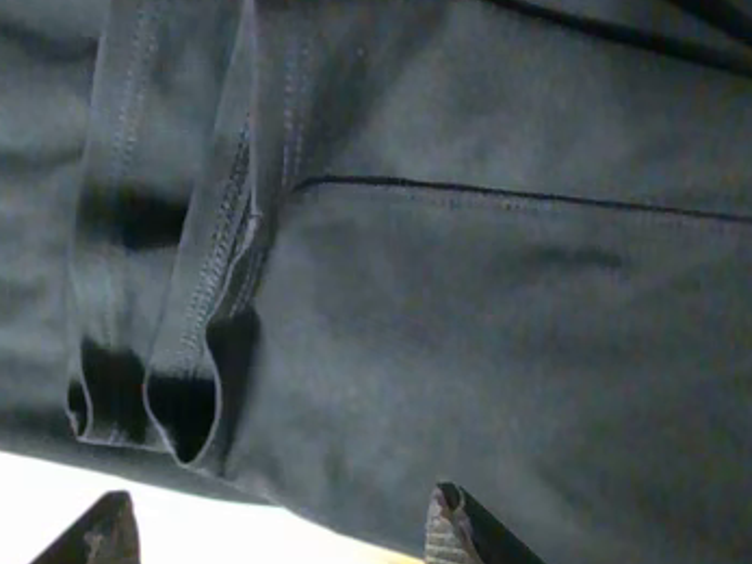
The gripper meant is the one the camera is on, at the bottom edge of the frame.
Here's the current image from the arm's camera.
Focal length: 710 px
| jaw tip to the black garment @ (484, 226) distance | 11.3 cm |
